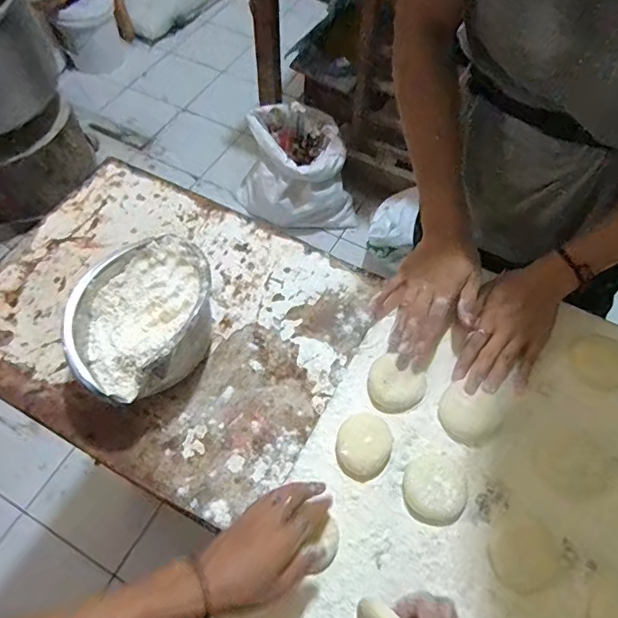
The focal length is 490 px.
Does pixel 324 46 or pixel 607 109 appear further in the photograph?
pixel 324 46

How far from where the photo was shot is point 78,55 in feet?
6.865

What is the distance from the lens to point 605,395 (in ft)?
1.907

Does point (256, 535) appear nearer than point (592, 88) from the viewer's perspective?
Yes

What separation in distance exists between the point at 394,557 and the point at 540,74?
55.9 centimetres

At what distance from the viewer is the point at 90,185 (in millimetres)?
779

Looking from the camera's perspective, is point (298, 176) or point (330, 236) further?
point (330, 236)

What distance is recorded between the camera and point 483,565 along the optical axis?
49.7 cm

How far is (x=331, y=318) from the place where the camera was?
0.676 m

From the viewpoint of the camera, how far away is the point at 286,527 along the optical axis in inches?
17.64

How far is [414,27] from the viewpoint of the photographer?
57.0 centimetres

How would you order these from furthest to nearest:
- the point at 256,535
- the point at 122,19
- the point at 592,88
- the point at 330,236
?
the point at 122,19 > the point at 330,236 > the point at 592,88 > the point at 256,535

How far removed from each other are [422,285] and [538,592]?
345 millimetres

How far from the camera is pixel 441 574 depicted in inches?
19.49

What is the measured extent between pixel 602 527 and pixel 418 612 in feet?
0.752

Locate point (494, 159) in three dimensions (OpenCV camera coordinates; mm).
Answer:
(239, -192, 635)

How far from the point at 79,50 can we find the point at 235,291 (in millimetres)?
1960

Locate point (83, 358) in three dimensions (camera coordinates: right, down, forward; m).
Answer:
(-0.259, 0.057, 0.565)

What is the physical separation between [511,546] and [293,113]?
143.0 centimetres

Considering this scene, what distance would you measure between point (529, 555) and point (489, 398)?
0.165 meters

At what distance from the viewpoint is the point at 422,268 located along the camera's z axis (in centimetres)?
62.5

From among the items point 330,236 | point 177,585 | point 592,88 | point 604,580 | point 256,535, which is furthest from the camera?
point 330,236

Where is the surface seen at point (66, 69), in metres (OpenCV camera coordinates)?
(-1.027, -1.014, 2.088)
